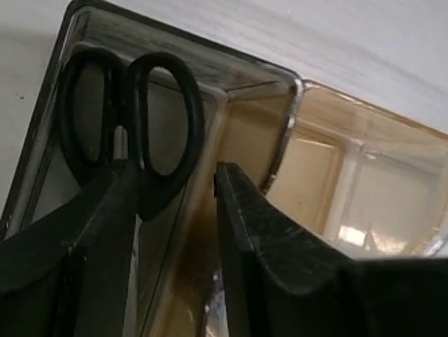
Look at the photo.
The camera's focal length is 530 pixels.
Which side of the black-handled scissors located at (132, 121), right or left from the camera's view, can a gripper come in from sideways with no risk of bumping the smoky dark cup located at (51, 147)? right
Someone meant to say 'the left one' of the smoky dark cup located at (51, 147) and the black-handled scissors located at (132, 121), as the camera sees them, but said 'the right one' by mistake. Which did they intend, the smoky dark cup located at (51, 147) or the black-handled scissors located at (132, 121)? the smoky dark cup
